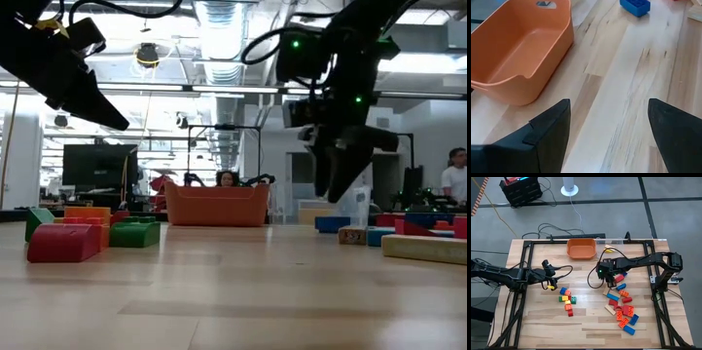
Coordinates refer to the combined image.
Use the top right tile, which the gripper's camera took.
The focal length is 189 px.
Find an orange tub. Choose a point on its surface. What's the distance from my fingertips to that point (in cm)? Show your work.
Where the fingertips would meet: at (609, 108), depth ≈ 11.0 cm
Orange tub: at (512, 48), depth ≈ 38.3 cm
Ahead = object depth - fingertip depth = 38.3 - 11.0 = 27.3 cm
Right of the fingertips ≈ -17.3 cm
Down from the fingertips ≈ -7.5 cm
Total distance = sqrt(ahead^2 + right^2 + down^2) = sqrt(27.3^2 + (-17.3)^2 + (-7.5)^2) = 33.2 cm
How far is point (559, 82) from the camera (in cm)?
31.5
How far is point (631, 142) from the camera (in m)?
0.232
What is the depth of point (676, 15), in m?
0.363
